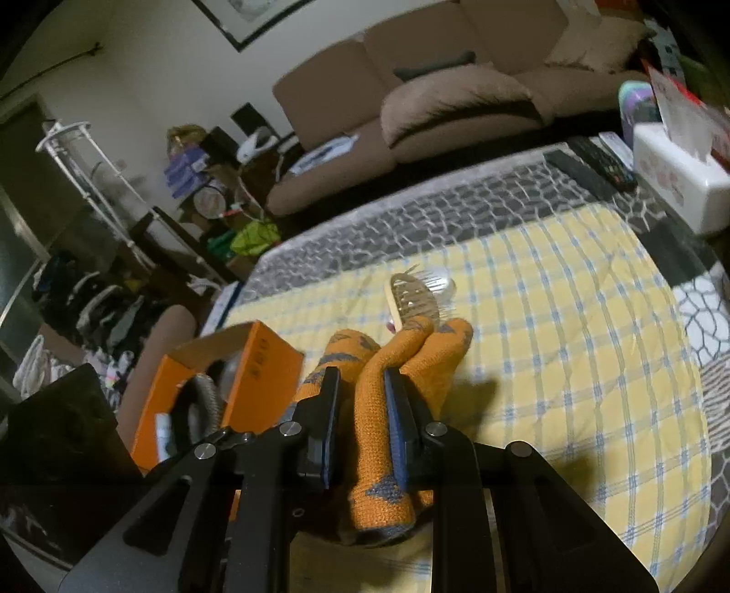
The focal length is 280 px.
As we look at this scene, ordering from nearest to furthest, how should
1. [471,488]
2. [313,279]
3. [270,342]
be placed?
[471,488], [270,342], [313,279]

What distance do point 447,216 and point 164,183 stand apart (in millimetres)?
2026

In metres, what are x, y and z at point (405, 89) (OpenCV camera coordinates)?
(0.172, -0.779, 0.794)

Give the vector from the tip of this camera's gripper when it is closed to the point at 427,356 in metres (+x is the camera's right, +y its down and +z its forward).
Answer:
(0.033, -0.009, 0.007)

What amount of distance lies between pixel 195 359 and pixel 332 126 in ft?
4.56

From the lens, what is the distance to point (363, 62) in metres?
1.05

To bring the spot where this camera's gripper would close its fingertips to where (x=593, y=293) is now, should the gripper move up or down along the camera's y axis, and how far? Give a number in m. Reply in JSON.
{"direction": "up", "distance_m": 0.046}

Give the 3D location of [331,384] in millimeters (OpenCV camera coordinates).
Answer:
(-11, 32, 106)

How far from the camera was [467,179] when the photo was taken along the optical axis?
0.46 m

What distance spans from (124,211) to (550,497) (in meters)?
2.04

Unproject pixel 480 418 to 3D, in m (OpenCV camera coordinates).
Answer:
(0.108, 0.102, 0.217)

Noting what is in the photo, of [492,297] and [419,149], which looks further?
[419,149]

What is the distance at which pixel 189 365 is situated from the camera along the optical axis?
469 millimetres

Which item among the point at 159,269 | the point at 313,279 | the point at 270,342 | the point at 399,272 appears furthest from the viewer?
the point at 159,269

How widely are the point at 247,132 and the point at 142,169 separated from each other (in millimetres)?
830

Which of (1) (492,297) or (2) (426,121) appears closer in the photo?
(1) (492,297)

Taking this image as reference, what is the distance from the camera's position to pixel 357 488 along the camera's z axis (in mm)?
77

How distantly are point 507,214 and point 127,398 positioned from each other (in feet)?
3.70

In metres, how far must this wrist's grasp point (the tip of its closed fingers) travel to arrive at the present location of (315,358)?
0.25

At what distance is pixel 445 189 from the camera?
47.0 cm

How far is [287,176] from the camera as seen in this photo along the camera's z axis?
46.69 inches

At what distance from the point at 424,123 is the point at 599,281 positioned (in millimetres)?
784

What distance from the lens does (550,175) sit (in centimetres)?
34.7

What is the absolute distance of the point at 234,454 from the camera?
0.234 ft

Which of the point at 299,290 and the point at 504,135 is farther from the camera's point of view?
the point at 504,135

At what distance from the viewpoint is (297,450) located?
0.07 meters

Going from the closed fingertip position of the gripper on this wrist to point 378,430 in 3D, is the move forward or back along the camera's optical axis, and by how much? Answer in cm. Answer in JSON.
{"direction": "back", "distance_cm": 3.3}
